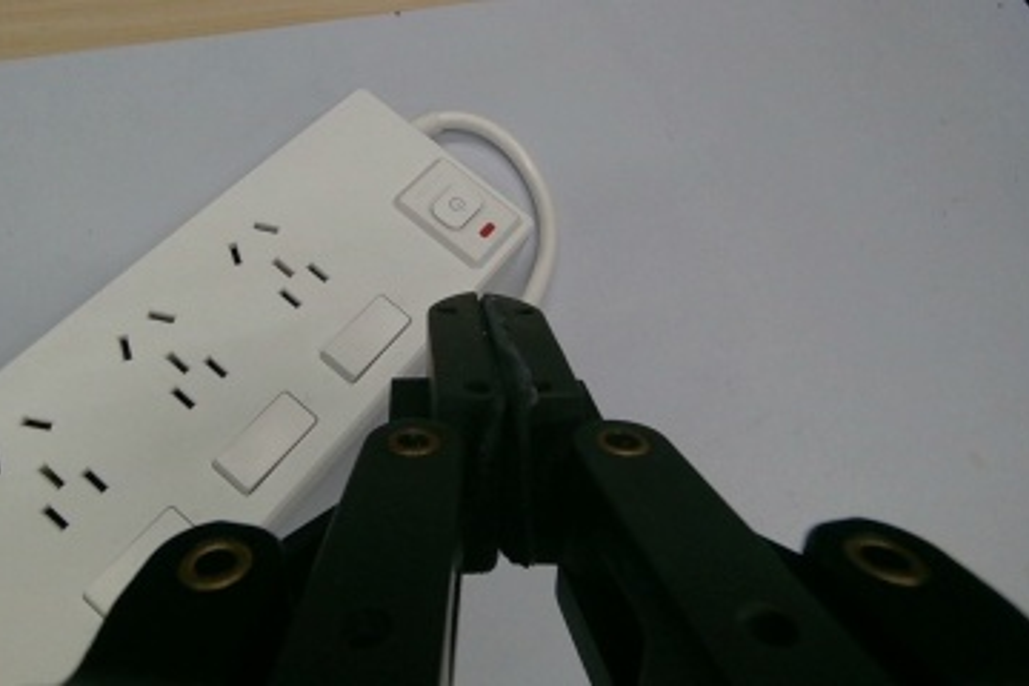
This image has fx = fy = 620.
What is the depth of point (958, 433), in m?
0.252
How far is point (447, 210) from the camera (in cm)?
21.7
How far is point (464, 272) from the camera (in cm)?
21.0
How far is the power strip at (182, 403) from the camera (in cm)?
18.7
